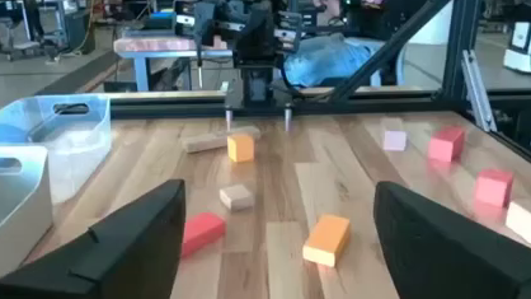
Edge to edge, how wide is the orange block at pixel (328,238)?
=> 0.033 m
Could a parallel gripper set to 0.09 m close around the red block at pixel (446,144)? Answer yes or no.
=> yes
